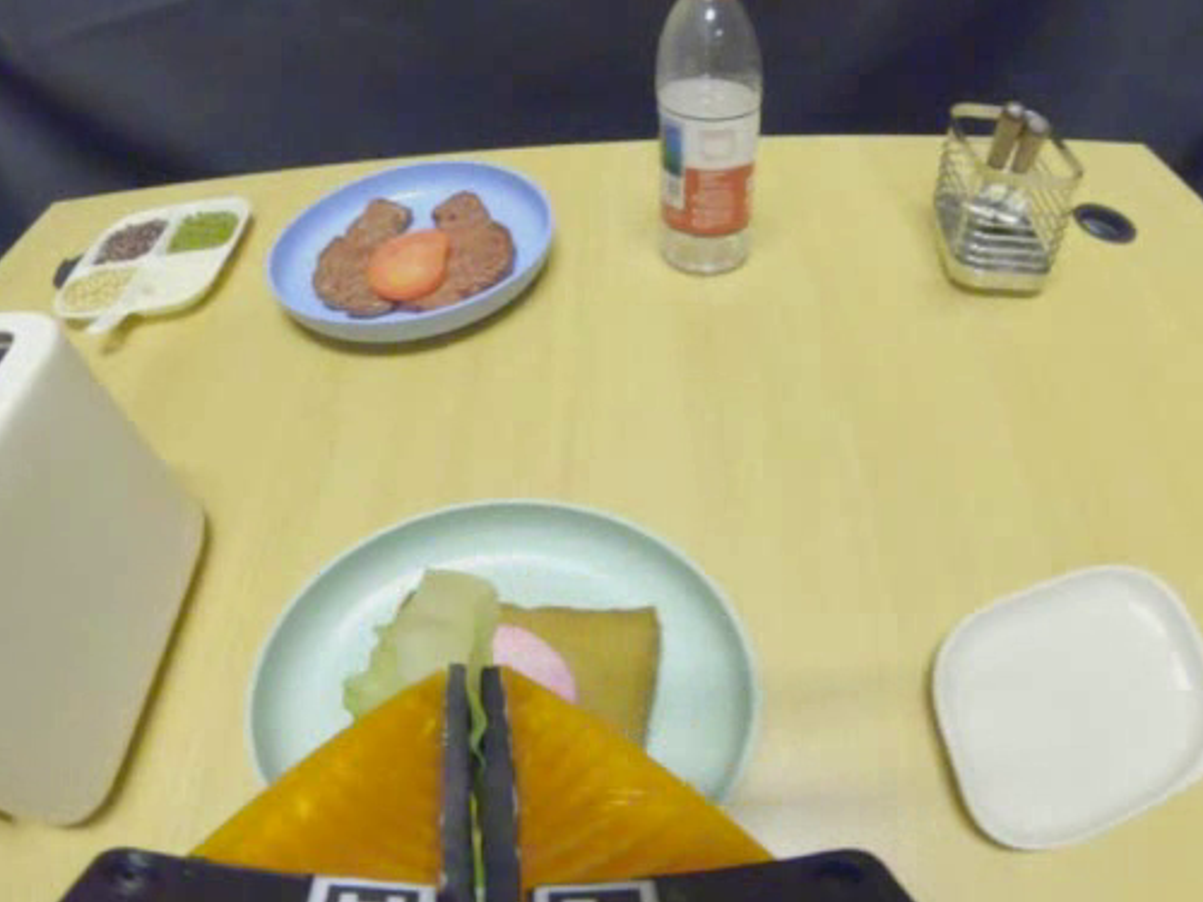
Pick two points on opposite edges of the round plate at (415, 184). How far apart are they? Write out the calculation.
Real span ≈ 21.3 cm
Edge pixels: (275, 292), (553, 212)
Span in the image = √((553 − 275)² + (292 − 212)²) = 289 px
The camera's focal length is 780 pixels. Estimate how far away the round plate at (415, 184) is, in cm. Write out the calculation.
Depth = focal length × real span ÷ span in the image = 780 × 21.3 ÷ 289 = 57.5 cm
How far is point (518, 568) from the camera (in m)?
0.335
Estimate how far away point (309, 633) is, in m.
0.317
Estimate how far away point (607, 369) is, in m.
0.457
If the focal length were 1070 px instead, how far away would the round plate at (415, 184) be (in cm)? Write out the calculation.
Depth = focal length × real span ÷ span in the image = 1070 × 21.3 ÷ 289 = 78.9 cm
